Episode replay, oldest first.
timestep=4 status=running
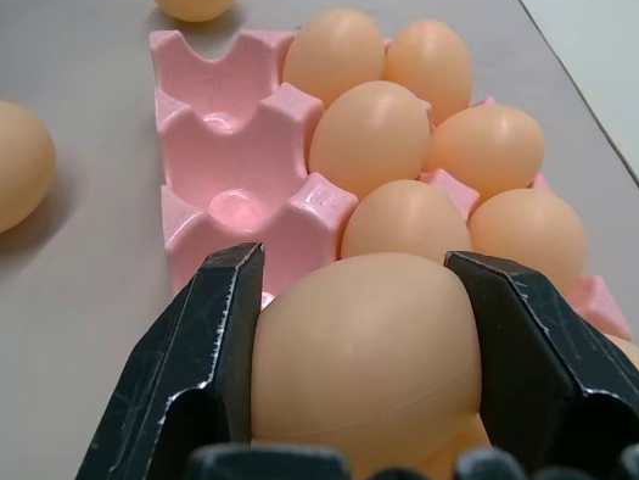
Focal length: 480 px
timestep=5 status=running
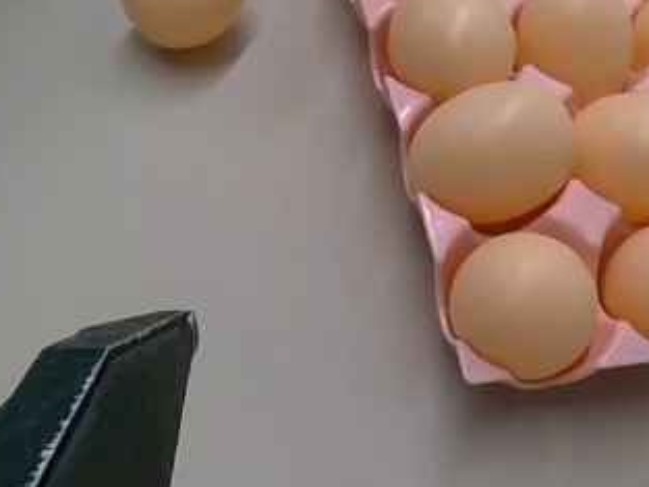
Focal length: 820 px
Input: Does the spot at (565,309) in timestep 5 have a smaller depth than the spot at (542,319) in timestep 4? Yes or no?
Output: No.
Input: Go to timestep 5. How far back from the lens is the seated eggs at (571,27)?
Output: 262 mm.
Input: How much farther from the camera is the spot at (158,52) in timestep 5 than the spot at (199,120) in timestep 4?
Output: 134 mm.
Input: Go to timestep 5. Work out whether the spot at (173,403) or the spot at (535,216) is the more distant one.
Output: The spot at (535,216).
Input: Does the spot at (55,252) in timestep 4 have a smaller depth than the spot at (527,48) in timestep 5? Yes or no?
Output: Yes.
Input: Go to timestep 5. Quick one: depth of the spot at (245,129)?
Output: 282 mm.
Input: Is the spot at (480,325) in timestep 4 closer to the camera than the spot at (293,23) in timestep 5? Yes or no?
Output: Yes.
